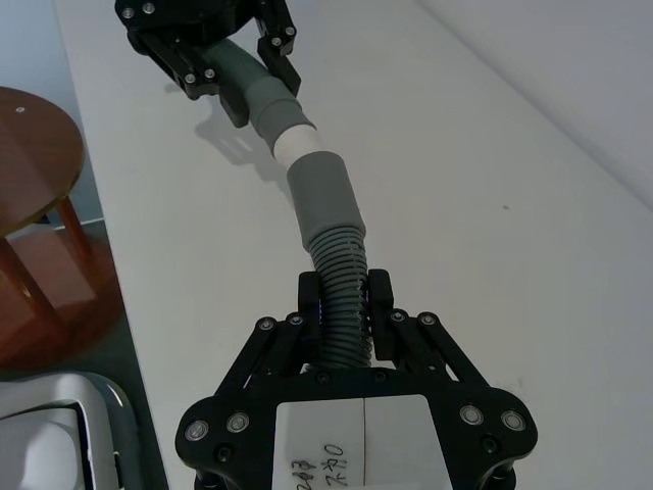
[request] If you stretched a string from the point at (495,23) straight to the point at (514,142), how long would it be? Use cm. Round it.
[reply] 20 cm
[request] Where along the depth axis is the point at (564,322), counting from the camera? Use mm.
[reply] 291 mm
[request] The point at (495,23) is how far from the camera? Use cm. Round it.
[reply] 49 cm
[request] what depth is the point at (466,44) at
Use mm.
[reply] 507 mm
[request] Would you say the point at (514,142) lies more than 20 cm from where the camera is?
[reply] yes
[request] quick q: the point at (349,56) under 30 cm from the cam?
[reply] no
